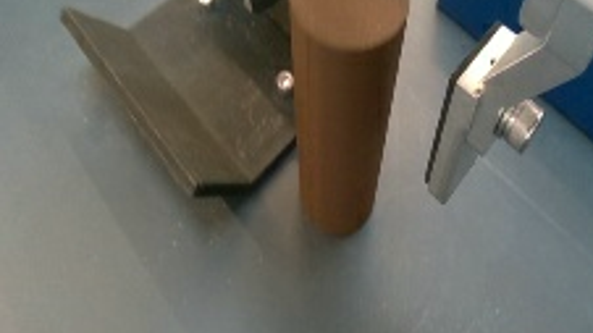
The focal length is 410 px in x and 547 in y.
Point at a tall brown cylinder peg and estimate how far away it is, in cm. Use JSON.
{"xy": [347, 3], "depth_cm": 13.1}
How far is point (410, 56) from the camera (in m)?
0.26
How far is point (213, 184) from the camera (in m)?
0.18
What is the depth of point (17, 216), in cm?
20.7
